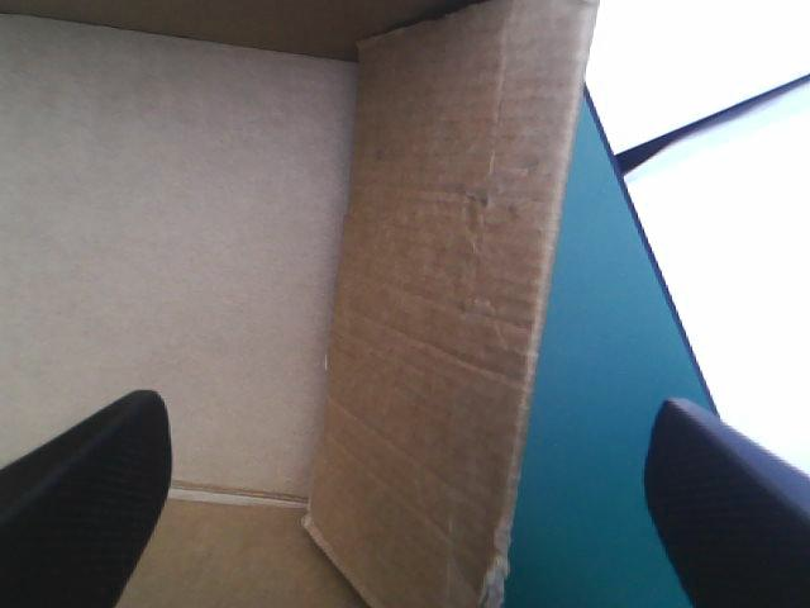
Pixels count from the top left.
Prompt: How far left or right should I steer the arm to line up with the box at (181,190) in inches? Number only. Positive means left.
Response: +3.6

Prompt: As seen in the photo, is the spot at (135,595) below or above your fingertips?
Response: below

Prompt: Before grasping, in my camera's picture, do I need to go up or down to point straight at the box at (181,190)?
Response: up

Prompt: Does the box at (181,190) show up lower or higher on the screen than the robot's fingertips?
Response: higher

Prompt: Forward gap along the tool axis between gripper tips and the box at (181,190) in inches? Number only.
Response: 5.7

